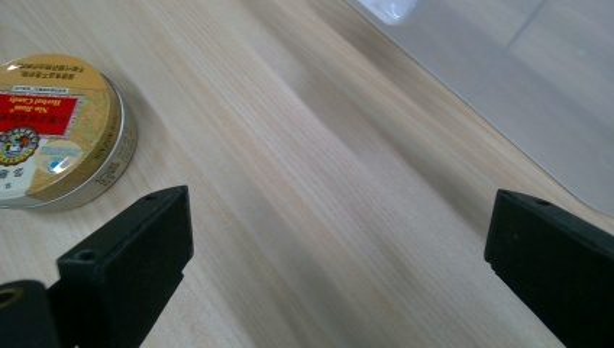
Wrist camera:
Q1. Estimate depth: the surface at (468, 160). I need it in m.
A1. 0.15m from the camera.

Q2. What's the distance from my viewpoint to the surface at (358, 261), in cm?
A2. The depth is 13cm.

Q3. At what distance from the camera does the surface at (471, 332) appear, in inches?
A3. About 5in.

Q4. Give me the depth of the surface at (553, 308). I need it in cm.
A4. Estimated at 7cm.

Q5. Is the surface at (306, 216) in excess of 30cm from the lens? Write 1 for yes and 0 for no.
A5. 0

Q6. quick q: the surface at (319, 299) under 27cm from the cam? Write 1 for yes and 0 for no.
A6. 1

